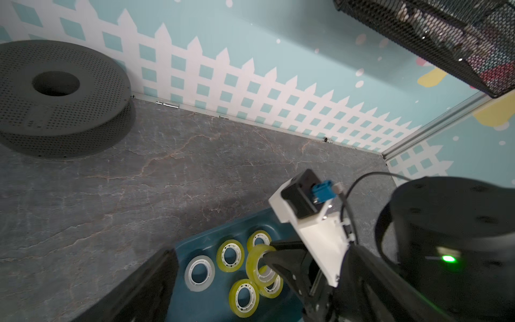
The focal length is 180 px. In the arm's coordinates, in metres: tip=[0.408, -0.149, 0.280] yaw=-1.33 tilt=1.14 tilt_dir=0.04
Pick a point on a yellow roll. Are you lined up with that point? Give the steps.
Yellow roll: at (245, 311)
Going straight down, the gripper lands at: (197, 284)
Offset right in the image ≈ 0.083 m
Offset up in the image ≈ -0.033 m
Image right, in the arm's axes = (cos(yaw), sin(yaw)) = (cos(-1.33), sin(-1.33)) = (0.238, -0.971)
Image up, in the arm's axes = (-sin(yaw), cos(yaw)) = (0.971, 0.238)
Move = offset right × image right + offset up × image up = 0.083 × (0.238, -0.971) + (-0.033) × (0.971, 0.238) = (-0.012, -0.088) m
Goal = tip + move = (0.408, -0.149) + (-0.012, -0.088) = (0.396, -0.237) m
Length of the move = √((-0.012)² + (-0.088)²) = 0.089 m
Lined up (within 0.02 m)? 0.089 ≥ 0.02, so no
